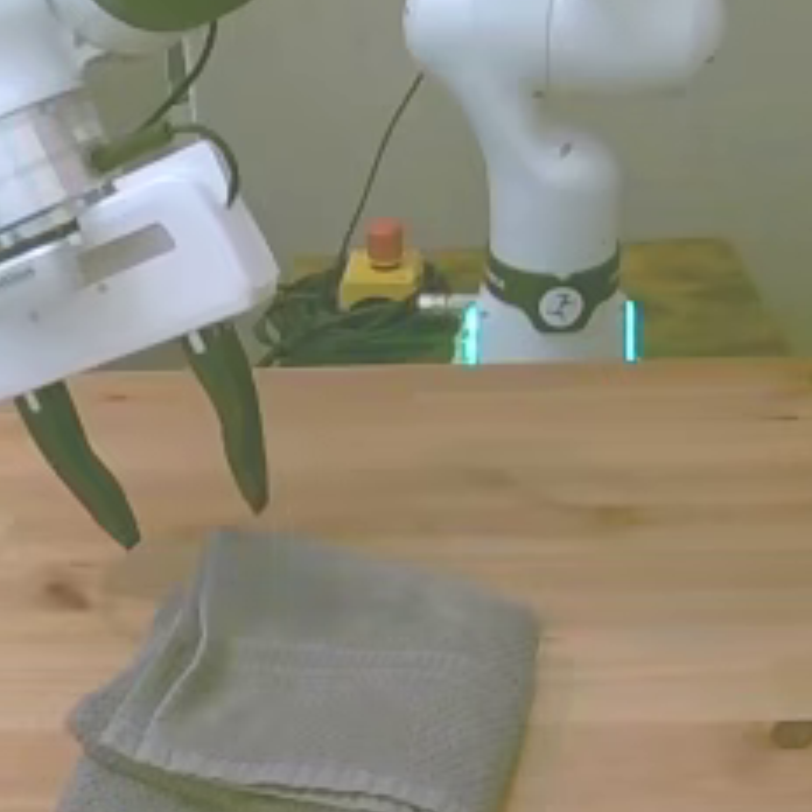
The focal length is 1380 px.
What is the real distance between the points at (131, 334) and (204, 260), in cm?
5.9
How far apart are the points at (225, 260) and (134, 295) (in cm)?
5.4
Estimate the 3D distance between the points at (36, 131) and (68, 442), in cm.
16.7
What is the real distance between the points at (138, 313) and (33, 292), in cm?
6.0
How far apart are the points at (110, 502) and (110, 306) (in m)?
0.118
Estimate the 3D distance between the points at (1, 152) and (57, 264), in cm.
6.4
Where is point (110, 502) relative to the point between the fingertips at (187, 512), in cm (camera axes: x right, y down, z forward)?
-4.2, -0.5, 0.9
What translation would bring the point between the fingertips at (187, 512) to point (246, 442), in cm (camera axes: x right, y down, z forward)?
3.4, -3.6, -3.3
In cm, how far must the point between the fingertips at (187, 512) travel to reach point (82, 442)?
6.7
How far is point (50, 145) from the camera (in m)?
0.643
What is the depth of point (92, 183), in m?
0.656
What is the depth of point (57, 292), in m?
0.683
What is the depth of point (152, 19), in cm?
61.4
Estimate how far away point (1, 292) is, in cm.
69.7
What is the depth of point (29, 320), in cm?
69.5
